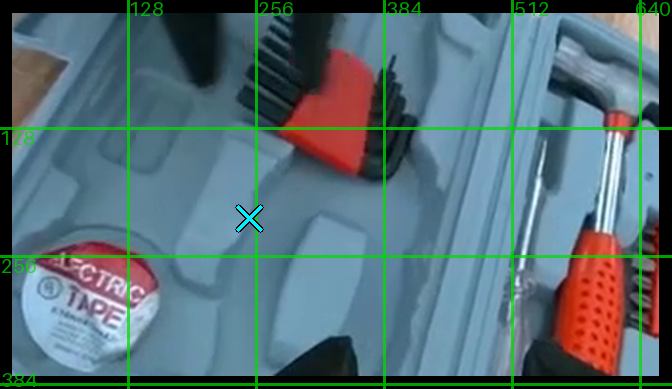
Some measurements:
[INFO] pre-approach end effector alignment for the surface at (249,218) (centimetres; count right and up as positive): -5.2, 0.3
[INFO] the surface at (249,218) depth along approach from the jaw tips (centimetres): 8.7
